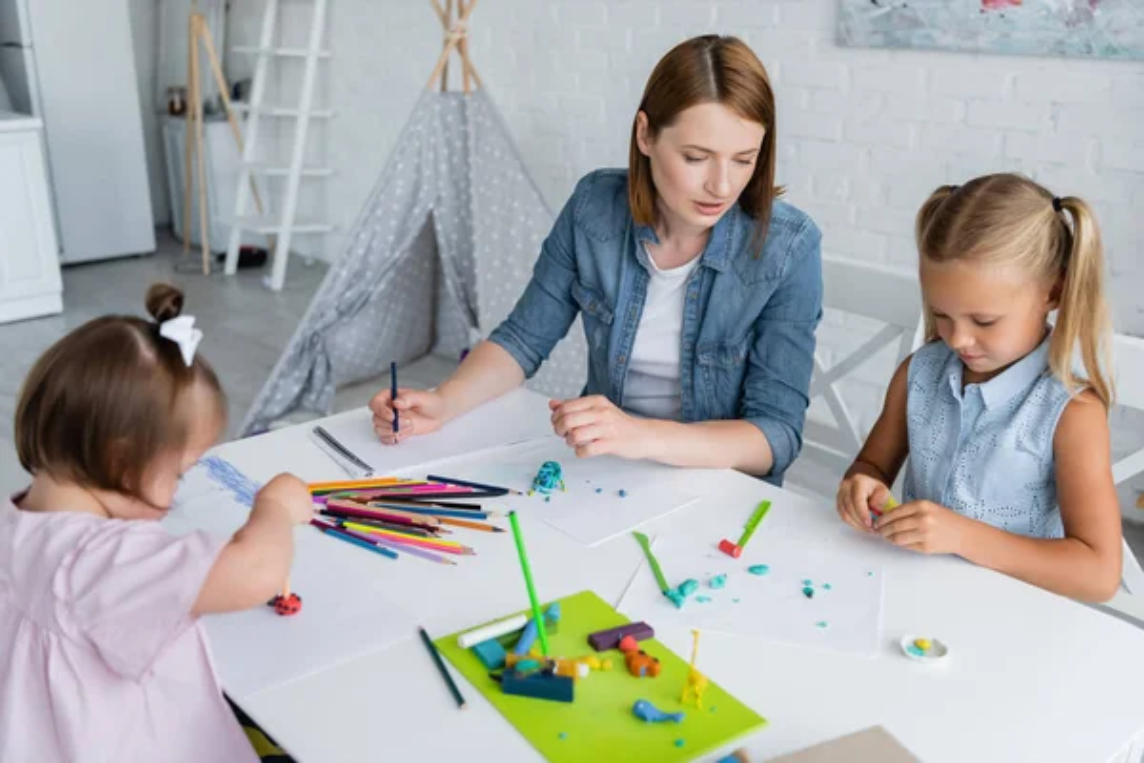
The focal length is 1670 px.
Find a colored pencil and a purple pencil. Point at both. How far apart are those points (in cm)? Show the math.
Colored pencil: at (403, 494), depth ~ 158.2 cm
Purple pencil: at (397, 546), depth ~ 149.4 cm
Gap in the image plane ~ 4.0 cm
Depth gap = 158.2 - 149.4 = 8.8 cm
Total distance = sqrt(gap in the image plane**2 + depth gap**2) = sqrt(4.0**2 + 8.8**2) = 9.7 cm
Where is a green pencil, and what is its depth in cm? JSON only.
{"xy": [529, 582], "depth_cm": 137.9}
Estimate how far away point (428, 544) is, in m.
1.493
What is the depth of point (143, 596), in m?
1.242
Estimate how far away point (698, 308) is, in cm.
181.4
